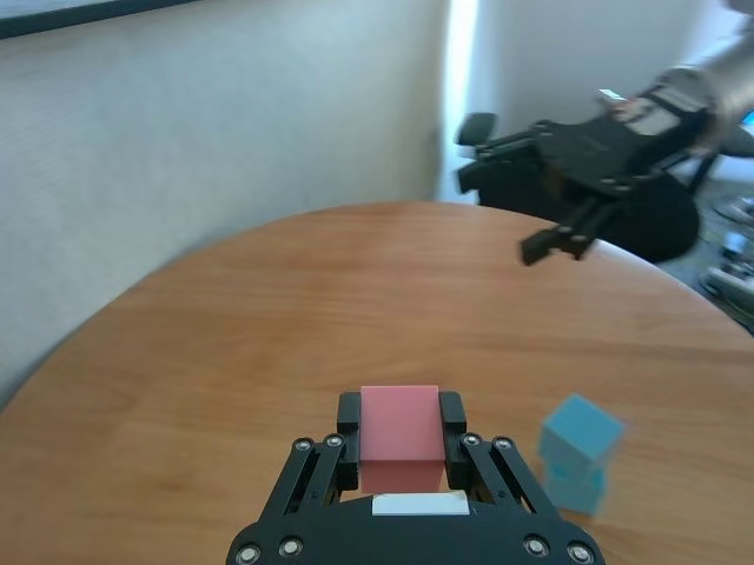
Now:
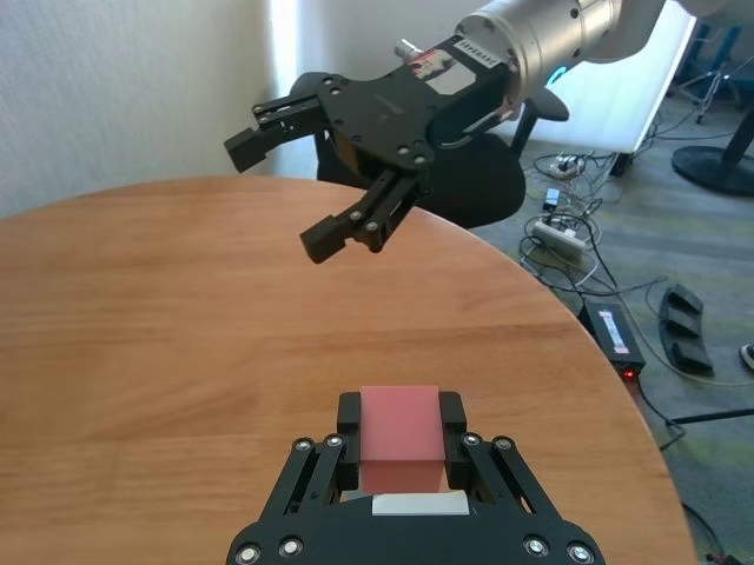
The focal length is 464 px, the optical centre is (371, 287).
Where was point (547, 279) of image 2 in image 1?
hidden
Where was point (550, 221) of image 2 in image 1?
[730, 269]
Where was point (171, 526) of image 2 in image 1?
hidden
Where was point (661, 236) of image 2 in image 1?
out of view
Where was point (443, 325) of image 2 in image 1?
[619, 340]
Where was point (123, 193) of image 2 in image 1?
[337, 212]
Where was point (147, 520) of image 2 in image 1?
hidden
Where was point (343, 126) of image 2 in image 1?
[553, 160]
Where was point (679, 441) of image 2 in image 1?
out of view
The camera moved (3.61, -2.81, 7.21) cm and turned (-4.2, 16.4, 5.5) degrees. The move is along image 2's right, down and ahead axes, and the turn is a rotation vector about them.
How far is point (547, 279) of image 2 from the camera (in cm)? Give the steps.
In image 1: hidden, so can't triangulate
Estimated depth ≈ 151.6 cm
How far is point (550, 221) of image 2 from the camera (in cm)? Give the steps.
In image 1: (730, 269)
Lens distortion: small
Corrected for the turn = (730, 269) rotated by (4.2, -16.4, -5.5) degrees = (550, 216)
Parallax in y = 216 - 221 = -5 px, too small to triangulate
Estimated depth ≈ 171.6 cm
